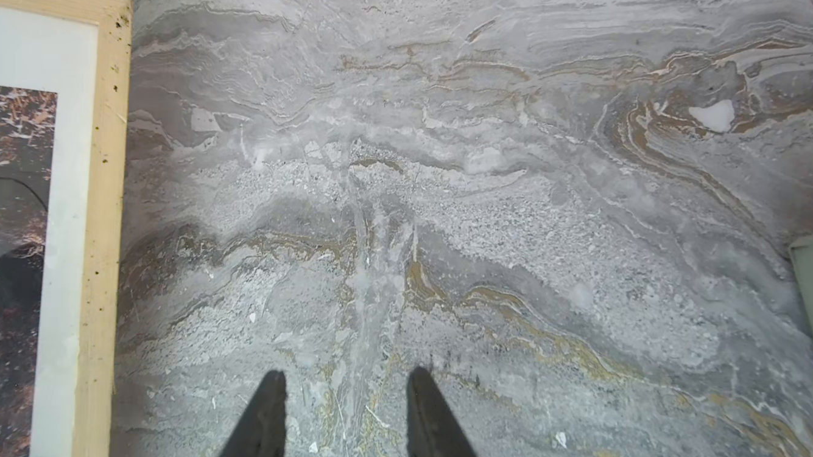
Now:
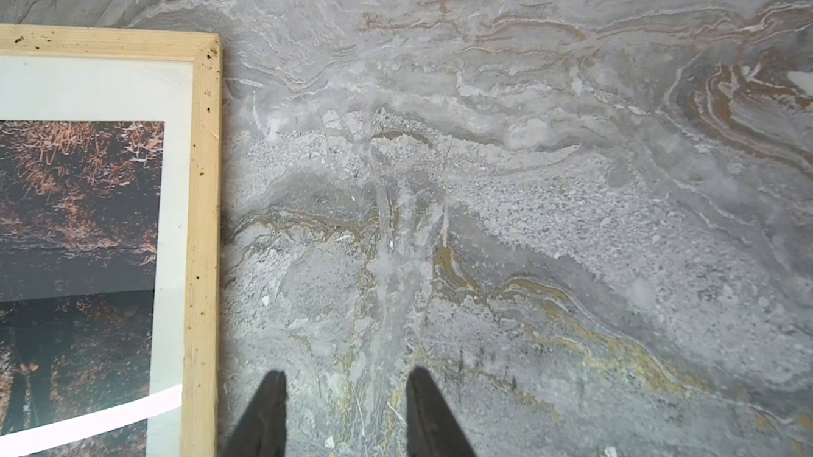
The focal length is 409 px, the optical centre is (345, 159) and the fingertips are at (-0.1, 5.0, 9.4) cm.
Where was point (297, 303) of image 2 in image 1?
[282, 319]
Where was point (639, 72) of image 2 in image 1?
[573, 107]
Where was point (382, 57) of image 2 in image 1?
[358, 94]
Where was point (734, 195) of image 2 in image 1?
[652, 209]
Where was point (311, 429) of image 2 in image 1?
[296, 436]
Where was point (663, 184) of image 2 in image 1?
[595, 202]
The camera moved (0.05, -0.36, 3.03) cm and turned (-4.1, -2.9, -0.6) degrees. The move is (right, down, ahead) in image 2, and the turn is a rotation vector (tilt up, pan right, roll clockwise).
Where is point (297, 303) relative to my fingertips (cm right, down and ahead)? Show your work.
Same point in image 1: (282, 319)
Lens distortion: small, but non-square pixels can throw off triangulation
Estimated depth ≈ 26.1 cm
Right of the camera ≈ -3.1 cm
Down from the camera ≈ 8.6 cm
From the fingertips = (right, down, depth) − fingertips = (-3.1, 8.6, 26.1) − (-0.1, 5.0, 9.4) = (-3.0, 3.6, 16.7) cm
Between the fingers? no
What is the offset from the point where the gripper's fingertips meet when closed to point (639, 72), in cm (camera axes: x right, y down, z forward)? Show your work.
Same point in image 1: (573, 107)
Lens distortion: small
With the camera's turn undone = (573, 107) rotated by (4.1, 2.9, 0.6) degrees = (605, 77)
Shift in x = 605 − 639 = -34 px
Pixels from centre = 605 − 345 = 260 px
Depth = (focal length × move right − pixels from centre × move ahead) ÷ shift = (409 × 0.05 − 260 × 3.03) ÷ (-34) = (20.45 − 787.8) ÷ (-34) = -767.35 ÷ (-34) = 22.6 cm
Right of the camera ≈ 16.4 cm
Down from the camera ≈ -4.5 cm
From the fingertips = (right, down, depth) − fingertips = (16.4, -4.5, 22.6) − (-0.1, 5.0, 9.4) = (16.5, -9.5, 13.2) cm
Between the fingers? no
